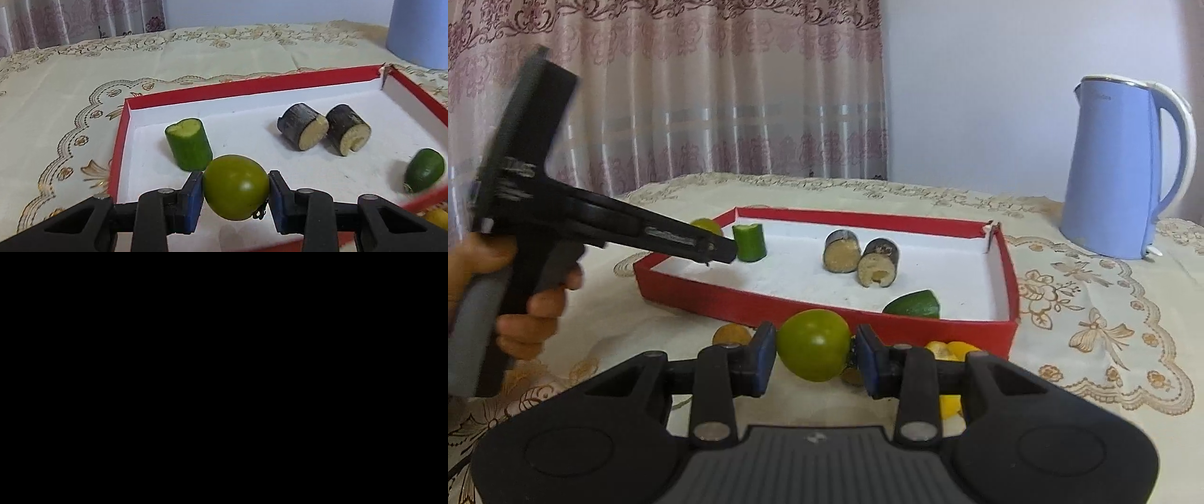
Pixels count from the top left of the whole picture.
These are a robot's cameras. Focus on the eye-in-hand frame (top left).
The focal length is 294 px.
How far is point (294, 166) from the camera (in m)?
0.244
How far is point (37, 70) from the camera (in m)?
0.451
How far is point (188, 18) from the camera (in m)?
1.286
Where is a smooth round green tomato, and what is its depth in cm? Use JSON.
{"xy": [236, 187], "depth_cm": 12.8}
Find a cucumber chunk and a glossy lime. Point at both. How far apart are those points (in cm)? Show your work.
Cucumber chunk: at (189, 144), depth ≈ 22.7 cm
Glossy lime: at (425, 169), depth ≈ 19.5 cm
Offset across the image ≈ 19.0 cm
Depth offset = 22.7 - 19.5 = 3.2 cm
Distance = sqrt(offset across the image^2 + depth offset^2) = sqrt(19.0^2 + 3.2^2) = 19.3 cm
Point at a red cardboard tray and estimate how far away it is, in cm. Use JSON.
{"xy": [258, 83], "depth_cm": 31.3}
